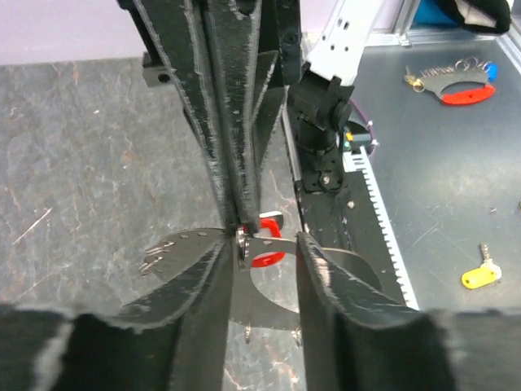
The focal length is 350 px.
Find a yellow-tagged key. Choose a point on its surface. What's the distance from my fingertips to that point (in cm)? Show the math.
Where the fingertips would meet: at (263, 240), depth: about 14.9 cm
Yellow-tagged key: at (481, 276), depth: about 47.9 cm
Ahead = object depth - fingertip depth = 47.9 - 14.9 = 33.0 cm
Right of the fingertips: about 29.5 cm
Down from the fingertips: about 9.1 cm
Total distance = sqrt(ahead^2 + right^2 + down^2) = sqrt(33.0^2 + 29.5^2 + 9.1^2) = 45.2 cm
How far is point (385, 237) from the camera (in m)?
0.512
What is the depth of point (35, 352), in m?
0.031
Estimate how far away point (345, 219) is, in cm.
52.5
